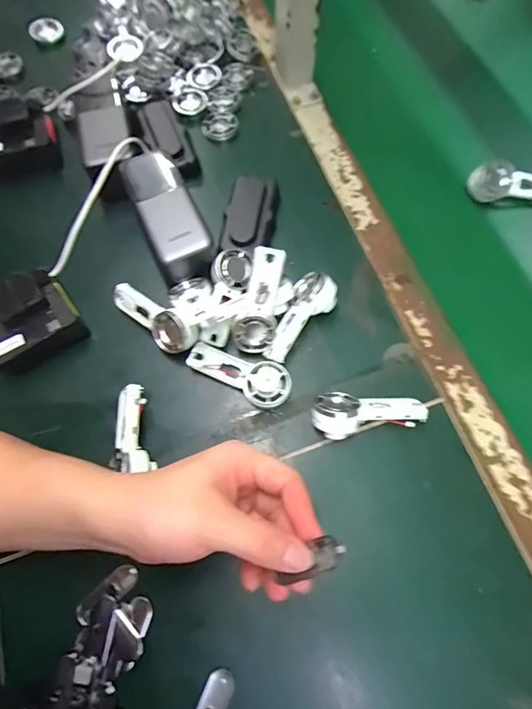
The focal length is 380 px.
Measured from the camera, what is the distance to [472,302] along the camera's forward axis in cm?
43.2

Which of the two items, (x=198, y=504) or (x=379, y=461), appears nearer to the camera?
(x=198, y=504)

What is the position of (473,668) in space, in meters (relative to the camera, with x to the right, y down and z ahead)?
(0.150, 0.227, 0.275)

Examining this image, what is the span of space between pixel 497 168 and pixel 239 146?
0.282 meters

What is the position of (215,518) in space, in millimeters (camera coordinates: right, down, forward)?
(-29, 95, 221)

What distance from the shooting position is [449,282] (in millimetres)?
425

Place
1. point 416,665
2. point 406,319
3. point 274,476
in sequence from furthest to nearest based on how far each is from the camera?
point 406,319
point 416,665
point 274,476

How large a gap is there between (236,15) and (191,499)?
2.070 ft

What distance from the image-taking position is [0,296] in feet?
1.080

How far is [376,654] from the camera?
0.286 m

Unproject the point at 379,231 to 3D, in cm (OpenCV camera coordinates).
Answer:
(12.1, -13.1, 40.5)

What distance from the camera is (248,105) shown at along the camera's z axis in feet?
1.550

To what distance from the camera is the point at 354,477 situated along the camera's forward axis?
12.91 inches

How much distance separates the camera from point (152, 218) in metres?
0.361

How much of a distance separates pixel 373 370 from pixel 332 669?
23.7 centimetres

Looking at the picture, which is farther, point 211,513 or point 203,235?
point 203,235

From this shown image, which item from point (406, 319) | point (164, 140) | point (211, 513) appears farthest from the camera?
point (164, 140)

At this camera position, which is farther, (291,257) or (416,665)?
(291,257)

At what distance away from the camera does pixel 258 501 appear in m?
0.263

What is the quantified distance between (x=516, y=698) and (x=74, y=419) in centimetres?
40.2

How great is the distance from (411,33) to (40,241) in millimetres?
566

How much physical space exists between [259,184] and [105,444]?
0.962 feet

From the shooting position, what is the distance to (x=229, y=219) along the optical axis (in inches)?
15.35
